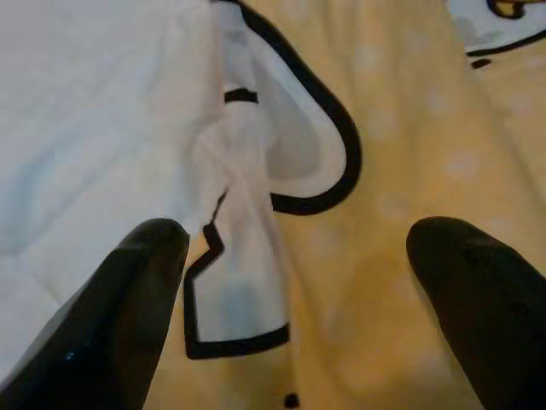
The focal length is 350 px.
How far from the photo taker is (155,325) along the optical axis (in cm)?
7.7

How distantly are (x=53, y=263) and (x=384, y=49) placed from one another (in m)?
0.174

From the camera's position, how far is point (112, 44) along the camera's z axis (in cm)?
25.8

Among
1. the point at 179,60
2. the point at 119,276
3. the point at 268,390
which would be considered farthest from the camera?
the point at 179,60

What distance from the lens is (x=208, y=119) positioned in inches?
7.87

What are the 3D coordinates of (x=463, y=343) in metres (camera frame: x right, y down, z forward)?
(0.044, 0.032, 0.080)

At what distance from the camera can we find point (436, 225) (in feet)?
0.304

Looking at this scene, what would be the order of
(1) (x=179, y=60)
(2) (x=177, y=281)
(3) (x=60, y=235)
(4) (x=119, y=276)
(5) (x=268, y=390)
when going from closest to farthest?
(4) (x=119, y=276), (2) (x=177, y=281), (5) (x=268, y=390), (3) (x=60, y=235), (1) (x=179, y=60)

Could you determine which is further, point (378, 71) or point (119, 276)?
point (378, 71)

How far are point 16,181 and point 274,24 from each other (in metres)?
0.162

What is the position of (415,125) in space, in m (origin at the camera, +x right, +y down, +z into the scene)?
(0.052, -0.028, 0.127)

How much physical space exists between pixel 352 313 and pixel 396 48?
10.1cm

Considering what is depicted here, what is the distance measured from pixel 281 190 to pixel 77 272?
0.106 m

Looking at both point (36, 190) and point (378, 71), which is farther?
point (36, 190)

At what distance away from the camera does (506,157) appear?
0.404ft

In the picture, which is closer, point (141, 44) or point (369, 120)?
point (369, 120)

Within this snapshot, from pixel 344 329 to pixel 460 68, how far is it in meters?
0.115

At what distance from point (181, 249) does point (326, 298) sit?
49 millimetres

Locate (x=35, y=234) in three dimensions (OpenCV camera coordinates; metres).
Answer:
(-0.118, 0.016, 0.171)

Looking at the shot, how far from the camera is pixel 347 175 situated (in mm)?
119

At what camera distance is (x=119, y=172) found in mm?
185

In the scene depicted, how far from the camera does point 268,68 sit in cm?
12.6

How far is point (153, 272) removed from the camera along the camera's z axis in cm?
7.7
